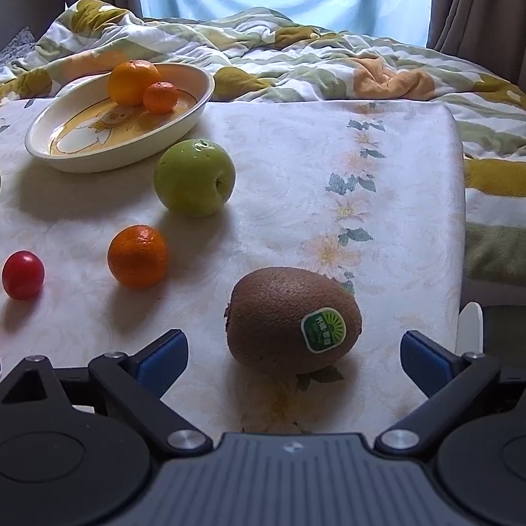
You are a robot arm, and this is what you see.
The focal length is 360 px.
If this photo were rotated 180 degrees, would the orange @ (139,250) end up left of centre?
no
To slide the brown kiwi @ (293,321) away from the orange @ (139,250), which way should I push it, left or right, from the camera's view?
right
Which direction, right or left, must x grow across the image so that the brown kiwi @ (293,321) gets a larger x than the tomato @ (22,270)?
right
